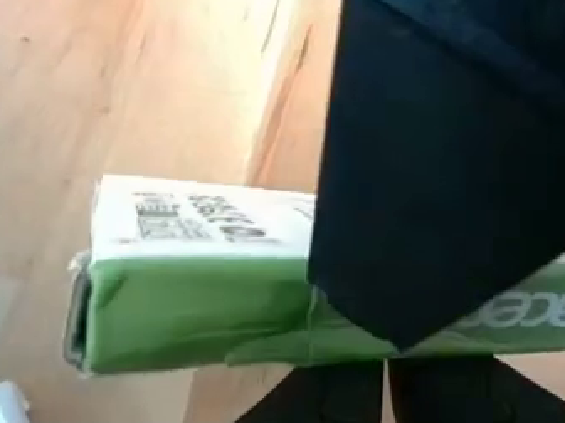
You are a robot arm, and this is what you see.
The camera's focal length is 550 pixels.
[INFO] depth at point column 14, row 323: 13 cm
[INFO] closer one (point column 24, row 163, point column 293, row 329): Point column 293, row 329
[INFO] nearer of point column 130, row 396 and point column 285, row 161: Point column 130, row 396
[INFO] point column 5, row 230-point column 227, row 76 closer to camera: Point column 5, row 230
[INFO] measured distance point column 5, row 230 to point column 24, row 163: 2 cm
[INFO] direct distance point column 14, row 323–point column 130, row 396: 3 cm
